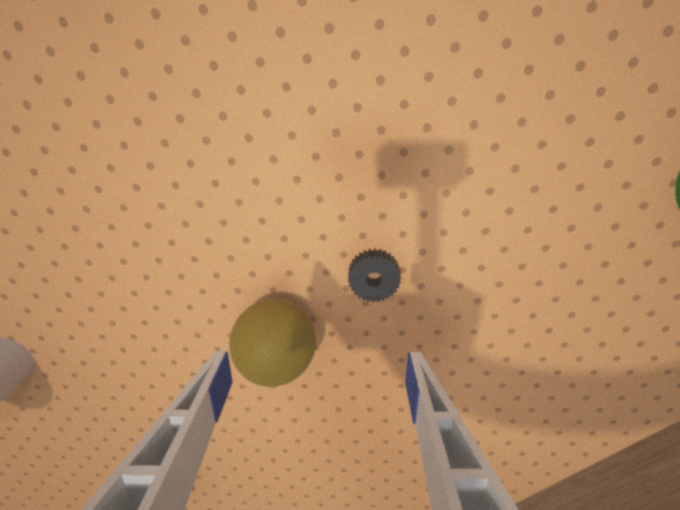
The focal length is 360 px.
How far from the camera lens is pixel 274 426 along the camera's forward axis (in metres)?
0.37

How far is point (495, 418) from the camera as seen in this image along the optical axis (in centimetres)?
35.0

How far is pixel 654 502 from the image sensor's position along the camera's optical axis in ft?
4.43

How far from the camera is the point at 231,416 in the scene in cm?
37.0

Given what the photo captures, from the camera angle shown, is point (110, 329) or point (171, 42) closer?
point (171, 42)

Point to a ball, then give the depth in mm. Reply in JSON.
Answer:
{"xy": [272, 343], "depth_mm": 252}

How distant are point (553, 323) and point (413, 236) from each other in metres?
0.14

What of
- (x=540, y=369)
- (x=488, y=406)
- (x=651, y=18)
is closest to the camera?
(x=651, y=18)

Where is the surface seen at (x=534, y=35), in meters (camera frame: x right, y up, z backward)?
(0.116, 0.131, -0.217)

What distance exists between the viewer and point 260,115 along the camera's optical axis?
0.807 feet

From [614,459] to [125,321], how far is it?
1.62m

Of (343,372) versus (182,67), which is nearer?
(182,67)

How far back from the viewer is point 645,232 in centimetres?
26.4

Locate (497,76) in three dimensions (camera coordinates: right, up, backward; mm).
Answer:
(98, 112, -228)

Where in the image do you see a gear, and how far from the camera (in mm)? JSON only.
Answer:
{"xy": [376, 284], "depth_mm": 283}

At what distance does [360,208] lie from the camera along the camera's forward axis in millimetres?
269

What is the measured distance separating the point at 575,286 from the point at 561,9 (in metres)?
0.19

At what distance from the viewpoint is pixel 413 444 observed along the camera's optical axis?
0.37m

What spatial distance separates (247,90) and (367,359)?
23.8cm
